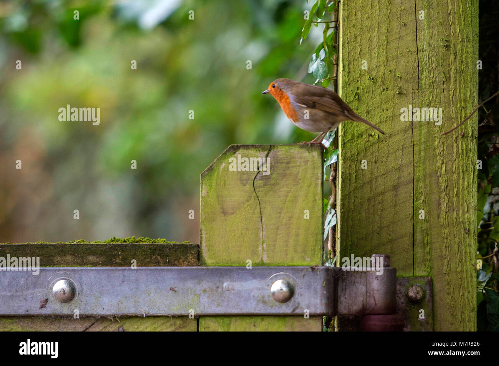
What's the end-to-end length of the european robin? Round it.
13 centimetres

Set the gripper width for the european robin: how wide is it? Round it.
6 centimetres

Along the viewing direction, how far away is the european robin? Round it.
87 centimetres

